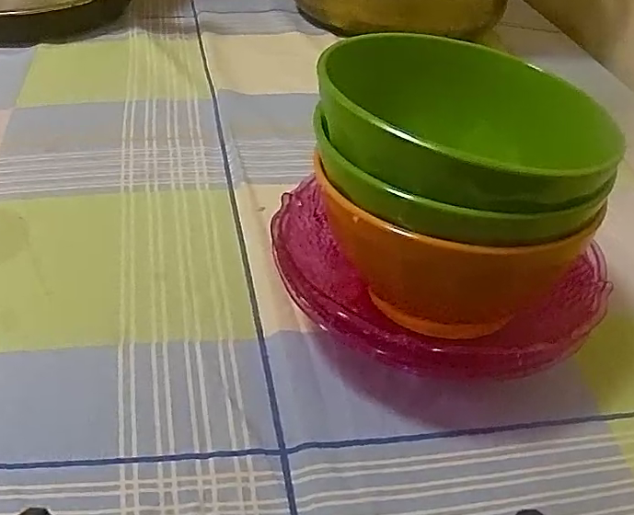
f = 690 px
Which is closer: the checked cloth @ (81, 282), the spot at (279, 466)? spot at (279, 466)
